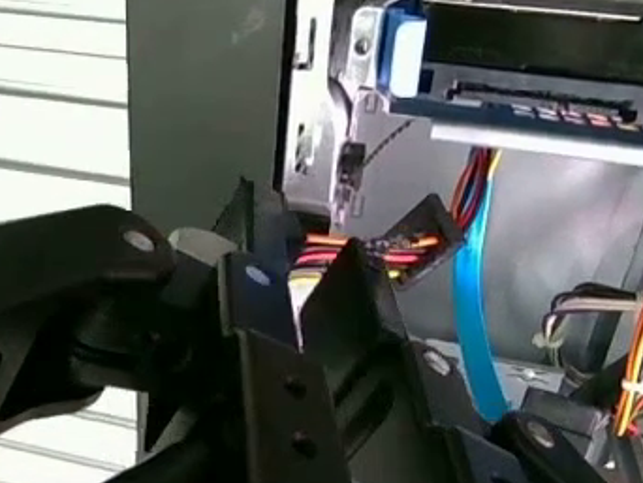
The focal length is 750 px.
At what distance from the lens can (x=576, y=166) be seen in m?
0.337

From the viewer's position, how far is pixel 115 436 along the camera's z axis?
451mm

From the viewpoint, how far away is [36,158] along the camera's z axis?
37.8 cm

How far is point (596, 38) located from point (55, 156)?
285 millimetres

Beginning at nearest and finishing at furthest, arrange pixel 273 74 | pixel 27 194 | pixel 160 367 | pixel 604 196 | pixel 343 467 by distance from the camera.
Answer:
1. pixel 343 467
2. pixel 160 367
3. pixel 273 74
4. pixel 604 196
5. pixel 27 194

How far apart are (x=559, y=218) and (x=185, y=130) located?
8.90 inches

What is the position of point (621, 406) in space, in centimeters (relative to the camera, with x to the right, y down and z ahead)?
(10.2, 5.7, 26.1)

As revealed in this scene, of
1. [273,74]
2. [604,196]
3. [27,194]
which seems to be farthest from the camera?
[27,194]

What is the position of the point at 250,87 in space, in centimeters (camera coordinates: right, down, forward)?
(-1.6, -3.3, 16.3)

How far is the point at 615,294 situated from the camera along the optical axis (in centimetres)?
28.9

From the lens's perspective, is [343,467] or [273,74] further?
[273,74]

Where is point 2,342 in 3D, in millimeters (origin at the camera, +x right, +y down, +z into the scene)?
(-38, 12, 84)

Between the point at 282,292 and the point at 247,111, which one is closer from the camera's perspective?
the point at 282,292

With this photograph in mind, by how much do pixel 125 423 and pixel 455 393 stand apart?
366mm

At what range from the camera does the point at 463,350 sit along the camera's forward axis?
0.216 m

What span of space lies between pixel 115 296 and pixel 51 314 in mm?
11

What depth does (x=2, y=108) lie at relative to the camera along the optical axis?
0.369 metres

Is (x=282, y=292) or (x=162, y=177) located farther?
(x=162, y=177)

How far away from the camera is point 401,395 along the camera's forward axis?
11.8 cm

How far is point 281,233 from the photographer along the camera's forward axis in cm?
13.5

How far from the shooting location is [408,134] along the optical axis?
1.119 feet

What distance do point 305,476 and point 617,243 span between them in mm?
305

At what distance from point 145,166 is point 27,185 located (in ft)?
0.789
